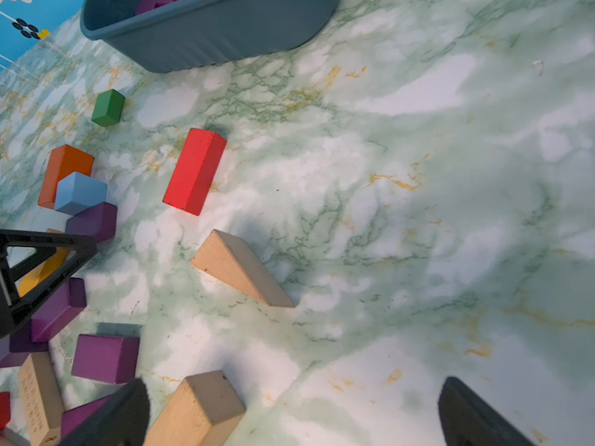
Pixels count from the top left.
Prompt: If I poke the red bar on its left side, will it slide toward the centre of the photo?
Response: Yes.

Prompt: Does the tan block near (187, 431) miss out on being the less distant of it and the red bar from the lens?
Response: No.

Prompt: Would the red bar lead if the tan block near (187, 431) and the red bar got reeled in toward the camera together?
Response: No.

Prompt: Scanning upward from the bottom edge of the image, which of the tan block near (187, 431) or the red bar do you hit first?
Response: The tan block.

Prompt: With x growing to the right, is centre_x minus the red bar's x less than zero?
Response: No.

